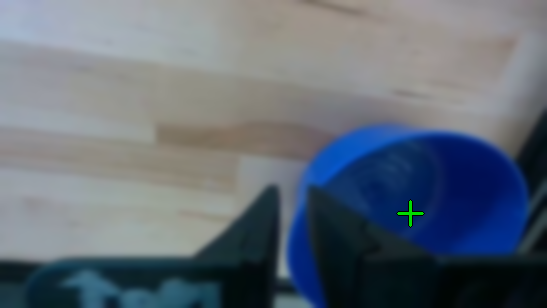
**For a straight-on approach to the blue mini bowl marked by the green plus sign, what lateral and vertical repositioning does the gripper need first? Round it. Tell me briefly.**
Roughly 8 cm right and 5 cm down.

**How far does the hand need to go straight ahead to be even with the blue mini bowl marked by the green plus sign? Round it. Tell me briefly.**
About 6 cm, forward only.

